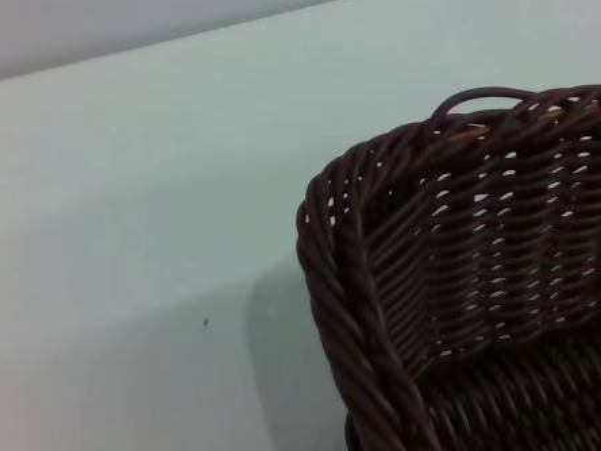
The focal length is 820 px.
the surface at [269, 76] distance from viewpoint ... 52.0 cm
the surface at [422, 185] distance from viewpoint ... 31.8 cm
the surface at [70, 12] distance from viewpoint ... 50.3 cm
